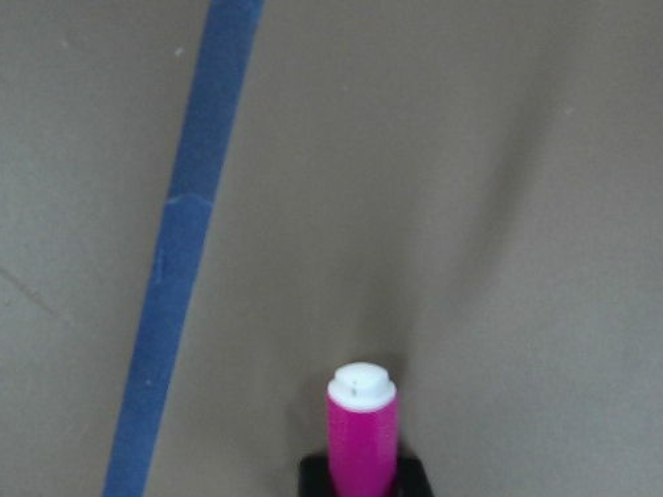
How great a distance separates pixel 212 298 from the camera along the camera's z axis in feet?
0.451

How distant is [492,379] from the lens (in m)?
0.145

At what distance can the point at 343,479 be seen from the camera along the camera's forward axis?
13.8cm

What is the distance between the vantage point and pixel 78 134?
0.128 metres

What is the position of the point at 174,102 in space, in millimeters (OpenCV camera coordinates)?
(-32, -30, 127)

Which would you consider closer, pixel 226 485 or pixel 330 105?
pixel 330 105

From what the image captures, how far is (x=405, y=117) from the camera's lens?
129 mm

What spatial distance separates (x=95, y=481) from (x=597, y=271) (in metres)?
0.129

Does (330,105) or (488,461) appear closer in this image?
(330,105)

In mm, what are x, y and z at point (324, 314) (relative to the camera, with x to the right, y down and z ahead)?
(-2, 15, 139)

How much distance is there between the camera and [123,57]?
0.125 meters

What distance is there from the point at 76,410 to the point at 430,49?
11.4cm

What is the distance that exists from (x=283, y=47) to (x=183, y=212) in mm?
40

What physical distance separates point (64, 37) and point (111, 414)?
84mm

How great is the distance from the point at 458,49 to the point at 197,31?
0.052m

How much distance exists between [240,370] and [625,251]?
0.091 m

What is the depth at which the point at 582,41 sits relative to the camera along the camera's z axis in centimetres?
12.7

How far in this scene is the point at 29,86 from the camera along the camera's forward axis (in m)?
0.125

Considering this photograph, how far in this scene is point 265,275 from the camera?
0.448ft

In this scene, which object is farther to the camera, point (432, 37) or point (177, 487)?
point (177, 487)

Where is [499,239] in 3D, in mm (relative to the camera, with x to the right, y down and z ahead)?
(37, -2, 136)
